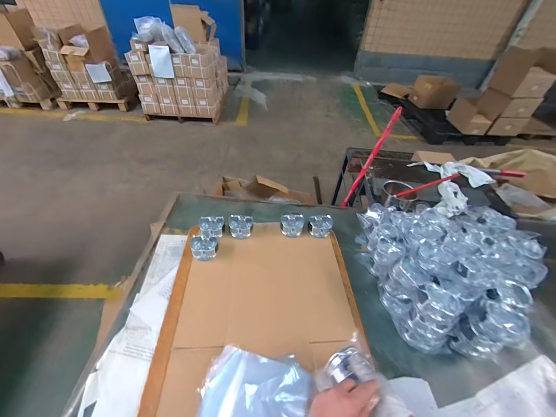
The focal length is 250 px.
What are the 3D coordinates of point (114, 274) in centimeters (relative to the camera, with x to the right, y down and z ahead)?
(-103.3, 41.8, 156.1)

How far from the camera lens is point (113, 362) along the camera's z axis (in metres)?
0.551

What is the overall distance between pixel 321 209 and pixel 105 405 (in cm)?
79.5

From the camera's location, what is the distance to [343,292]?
2.289 feet

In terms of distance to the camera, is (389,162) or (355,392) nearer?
(355,392)

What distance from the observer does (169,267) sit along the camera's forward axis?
73.3 centimetres

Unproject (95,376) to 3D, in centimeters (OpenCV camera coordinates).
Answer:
(-39.1, 36.2, 52.9)

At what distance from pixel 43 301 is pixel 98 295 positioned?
0.854 ft

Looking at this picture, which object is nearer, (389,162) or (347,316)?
(347,316)

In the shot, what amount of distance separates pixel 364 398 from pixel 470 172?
1.168 metres

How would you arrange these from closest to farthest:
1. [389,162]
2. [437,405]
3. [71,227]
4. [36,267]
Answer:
[437,405] → [389,162] → [36,267] → [71,227]

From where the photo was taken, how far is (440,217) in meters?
0.774

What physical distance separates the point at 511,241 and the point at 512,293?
0.165 meters

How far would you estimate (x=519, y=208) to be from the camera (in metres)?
1.156

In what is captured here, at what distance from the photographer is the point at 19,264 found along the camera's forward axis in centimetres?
151.1

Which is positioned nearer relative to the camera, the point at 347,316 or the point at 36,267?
the point at 347,316

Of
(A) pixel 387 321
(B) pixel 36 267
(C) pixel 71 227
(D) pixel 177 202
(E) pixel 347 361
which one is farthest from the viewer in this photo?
(C) pixel 71 227

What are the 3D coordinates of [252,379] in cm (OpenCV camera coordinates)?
(-5.5, 37.0, 53.0)

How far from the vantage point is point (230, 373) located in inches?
20.96

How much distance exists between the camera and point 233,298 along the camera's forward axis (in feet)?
2.188

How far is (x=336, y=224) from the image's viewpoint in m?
0.879

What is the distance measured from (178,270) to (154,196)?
1.601 m

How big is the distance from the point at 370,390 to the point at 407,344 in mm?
306
